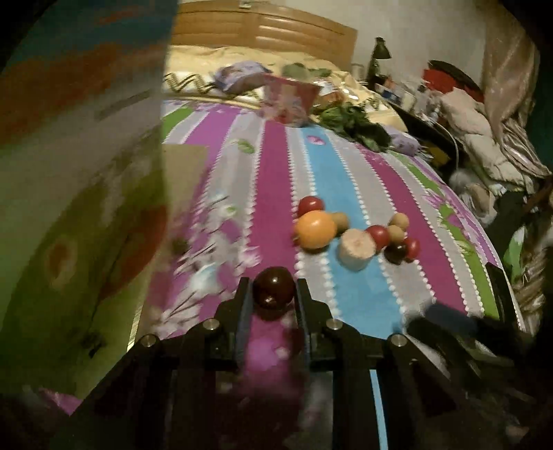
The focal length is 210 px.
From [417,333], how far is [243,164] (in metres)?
0.245

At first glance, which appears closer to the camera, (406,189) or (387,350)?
(387,350)

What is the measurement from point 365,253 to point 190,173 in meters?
0.166

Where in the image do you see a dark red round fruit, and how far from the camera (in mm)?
[273, 288], 112 mm

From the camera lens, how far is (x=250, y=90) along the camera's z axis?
0.460 meters

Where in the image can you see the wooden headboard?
(262, 35)

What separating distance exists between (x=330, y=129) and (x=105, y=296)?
19.91 inches

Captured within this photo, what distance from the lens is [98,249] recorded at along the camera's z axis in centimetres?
7.8

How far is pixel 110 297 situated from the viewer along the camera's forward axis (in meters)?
0.081

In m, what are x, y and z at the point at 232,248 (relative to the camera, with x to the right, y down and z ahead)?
(-0.031, 0.012, 0.152)

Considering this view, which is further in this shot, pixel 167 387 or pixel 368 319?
pixel 368 319

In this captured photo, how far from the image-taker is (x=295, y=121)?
1.307 feet

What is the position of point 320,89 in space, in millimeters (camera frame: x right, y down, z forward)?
(92, -294, 364)

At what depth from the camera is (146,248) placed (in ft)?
0.356

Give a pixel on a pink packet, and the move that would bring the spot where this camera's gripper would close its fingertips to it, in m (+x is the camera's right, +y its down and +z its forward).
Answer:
(290, 101), offset (0.029, -0.289, 0.231)

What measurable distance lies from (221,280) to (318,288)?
7.3cm

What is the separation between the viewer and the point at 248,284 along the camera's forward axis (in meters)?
0.111

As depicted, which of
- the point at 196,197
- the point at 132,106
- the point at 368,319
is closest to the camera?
the point at 132,106

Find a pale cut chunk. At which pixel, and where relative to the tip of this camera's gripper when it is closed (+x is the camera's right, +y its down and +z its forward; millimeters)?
[356, 248], offset (68, -20, 39)

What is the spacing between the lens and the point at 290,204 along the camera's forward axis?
0.716ft

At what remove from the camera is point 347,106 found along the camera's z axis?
0.411 metres
